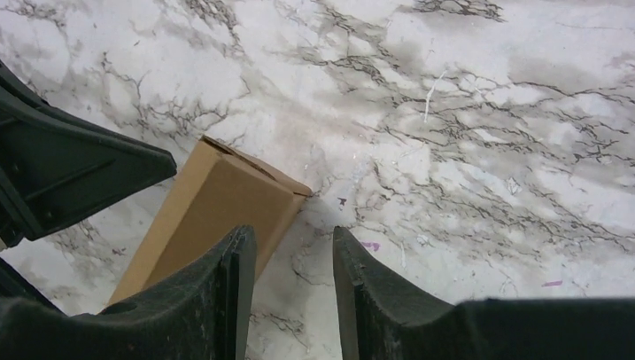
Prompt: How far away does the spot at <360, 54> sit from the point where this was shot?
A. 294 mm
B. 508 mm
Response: A. 294 mm

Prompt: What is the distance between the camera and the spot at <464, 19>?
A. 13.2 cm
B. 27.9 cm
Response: B. 27.9 cm

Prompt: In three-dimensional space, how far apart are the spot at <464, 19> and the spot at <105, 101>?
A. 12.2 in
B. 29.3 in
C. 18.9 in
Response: A. 12.2 in

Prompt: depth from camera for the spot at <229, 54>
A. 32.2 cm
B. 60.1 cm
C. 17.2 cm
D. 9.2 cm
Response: A. 32.2 cm

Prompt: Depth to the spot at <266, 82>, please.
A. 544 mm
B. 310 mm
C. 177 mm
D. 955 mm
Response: B. 310 mm

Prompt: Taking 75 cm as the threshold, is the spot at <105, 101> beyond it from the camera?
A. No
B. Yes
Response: A. No

